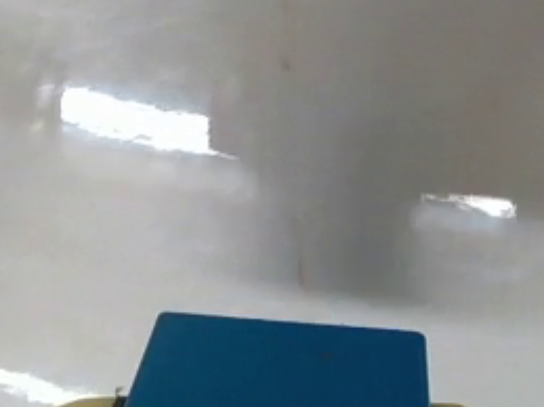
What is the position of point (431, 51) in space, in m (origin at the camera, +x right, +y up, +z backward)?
(0.021, 0.020, -0.109)

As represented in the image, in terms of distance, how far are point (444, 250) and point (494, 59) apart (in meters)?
0.030

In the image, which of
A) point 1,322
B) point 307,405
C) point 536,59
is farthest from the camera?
point 1,322

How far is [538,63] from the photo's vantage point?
0.107 m

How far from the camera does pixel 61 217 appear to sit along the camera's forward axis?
5.22 inches

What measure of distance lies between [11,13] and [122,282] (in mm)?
47

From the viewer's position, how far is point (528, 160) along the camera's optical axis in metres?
0.114

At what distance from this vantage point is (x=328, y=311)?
13.2 cm

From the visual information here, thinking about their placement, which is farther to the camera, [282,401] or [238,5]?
[238,5]

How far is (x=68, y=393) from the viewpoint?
0.151 m

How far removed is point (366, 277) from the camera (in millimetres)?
128

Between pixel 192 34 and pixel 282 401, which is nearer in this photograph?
pixel 282 401

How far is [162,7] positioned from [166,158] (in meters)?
0.023

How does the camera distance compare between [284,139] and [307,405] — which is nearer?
[307,405]

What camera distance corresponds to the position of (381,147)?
11.7cm

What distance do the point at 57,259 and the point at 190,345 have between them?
0.050 m

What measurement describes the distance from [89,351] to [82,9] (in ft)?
0.202

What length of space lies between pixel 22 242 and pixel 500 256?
0.076 m

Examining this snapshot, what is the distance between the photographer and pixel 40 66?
120 mm

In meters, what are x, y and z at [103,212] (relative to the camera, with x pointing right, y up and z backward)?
(-0.027, -0.001, -0.131)

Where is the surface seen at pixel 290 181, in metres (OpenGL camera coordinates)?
(0.003, 0.003, -0.122)

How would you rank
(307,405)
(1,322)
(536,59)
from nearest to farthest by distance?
(307,405) < (536,59) < (1,322)

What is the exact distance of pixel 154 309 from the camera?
5.44 inches
